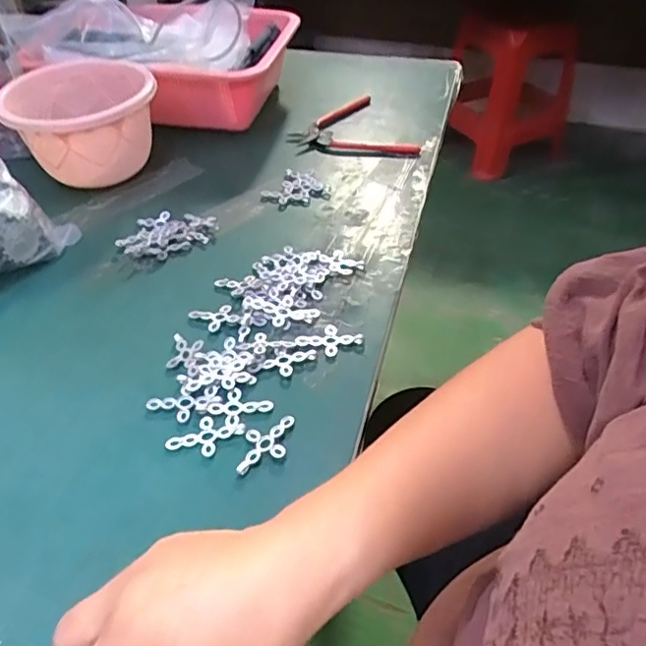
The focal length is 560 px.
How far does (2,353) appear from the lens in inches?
17.02

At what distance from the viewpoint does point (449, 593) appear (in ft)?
1.196

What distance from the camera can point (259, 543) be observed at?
0.815 feet

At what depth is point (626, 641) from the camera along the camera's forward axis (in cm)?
16.1

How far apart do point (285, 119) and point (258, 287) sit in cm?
30.9

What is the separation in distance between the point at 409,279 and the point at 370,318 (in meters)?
1.130

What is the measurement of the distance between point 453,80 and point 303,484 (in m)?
0.579

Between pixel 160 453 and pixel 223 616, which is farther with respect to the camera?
pixel 160 453

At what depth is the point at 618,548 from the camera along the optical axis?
17.7 centimetres

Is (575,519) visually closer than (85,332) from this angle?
Yes

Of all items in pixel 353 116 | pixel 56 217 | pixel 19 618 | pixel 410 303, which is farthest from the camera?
pixel 410 303

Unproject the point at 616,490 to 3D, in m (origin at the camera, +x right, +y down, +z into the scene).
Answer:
(0.101, 0.058, 0.193)

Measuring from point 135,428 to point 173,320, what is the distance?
4.02 inches

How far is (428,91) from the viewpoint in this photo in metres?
0.713

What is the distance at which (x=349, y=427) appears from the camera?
36.8 cm

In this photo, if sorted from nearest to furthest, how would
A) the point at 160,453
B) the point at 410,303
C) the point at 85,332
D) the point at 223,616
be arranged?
1. the point at 223,616
2. the point at 160,453
3. the point at 85,332
4. the point at 410,303

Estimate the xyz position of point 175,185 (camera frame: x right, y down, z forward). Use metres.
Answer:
(-0.152, -0.142, 0.576)

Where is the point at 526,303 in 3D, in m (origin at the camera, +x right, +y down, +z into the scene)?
(0.540, -0.052, 1.486)

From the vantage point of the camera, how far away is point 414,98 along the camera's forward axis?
70.4 cm

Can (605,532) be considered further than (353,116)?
No

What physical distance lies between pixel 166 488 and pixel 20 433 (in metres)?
0.119

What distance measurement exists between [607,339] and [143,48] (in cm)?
54.6

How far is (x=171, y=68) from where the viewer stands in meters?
0.582
